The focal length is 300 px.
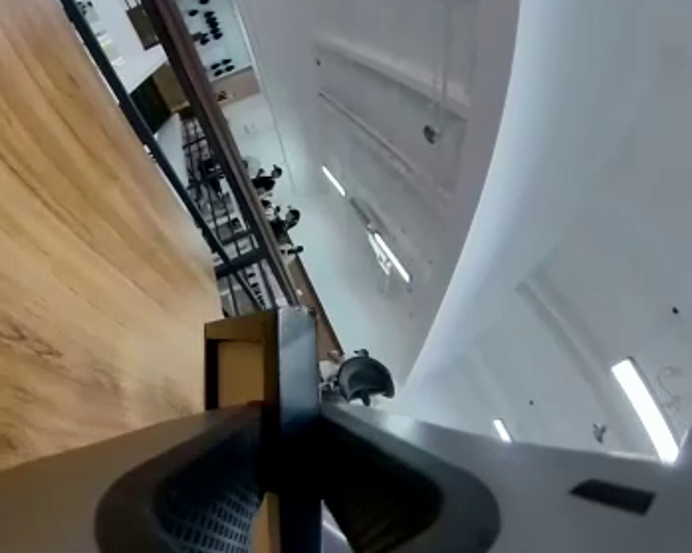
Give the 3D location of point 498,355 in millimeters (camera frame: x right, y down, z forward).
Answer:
(2292, 1176, 4340)

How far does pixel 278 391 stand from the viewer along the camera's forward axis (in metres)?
0.096

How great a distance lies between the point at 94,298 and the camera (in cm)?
27.6

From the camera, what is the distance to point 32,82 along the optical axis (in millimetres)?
213

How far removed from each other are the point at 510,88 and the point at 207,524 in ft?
5.152

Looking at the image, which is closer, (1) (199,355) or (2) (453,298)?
(1) (199,355)

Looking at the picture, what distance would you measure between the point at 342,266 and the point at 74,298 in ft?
18.568

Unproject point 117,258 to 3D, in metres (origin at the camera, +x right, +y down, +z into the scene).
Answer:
(-0.330, -0.023, 0.357)

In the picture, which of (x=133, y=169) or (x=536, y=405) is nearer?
(x=133, y=169)

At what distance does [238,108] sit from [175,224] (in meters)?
5.708

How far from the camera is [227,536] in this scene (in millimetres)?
69

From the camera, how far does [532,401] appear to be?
12.708ft

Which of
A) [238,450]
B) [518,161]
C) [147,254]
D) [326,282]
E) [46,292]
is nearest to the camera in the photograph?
[238,450]

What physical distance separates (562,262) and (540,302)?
523 millimetres

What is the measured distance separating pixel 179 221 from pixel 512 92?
4.732ft

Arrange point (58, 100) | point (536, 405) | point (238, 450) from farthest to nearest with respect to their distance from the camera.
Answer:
point (536, 405) → point (58, 100) → point (238, 450)

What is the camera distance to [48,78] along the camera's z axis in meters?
0.250

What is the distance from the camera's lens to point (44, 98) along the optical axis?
23.9cm

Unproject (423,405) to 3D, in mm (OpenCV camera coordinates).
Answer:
(1376, 2211, 5046)

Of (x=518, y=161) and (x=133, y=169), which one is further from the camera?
(x=518, y=161)

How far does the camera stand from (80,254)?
26.9 cm

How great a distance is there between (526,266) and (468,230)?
1.736 m

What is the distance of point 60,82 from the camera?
0.281 m
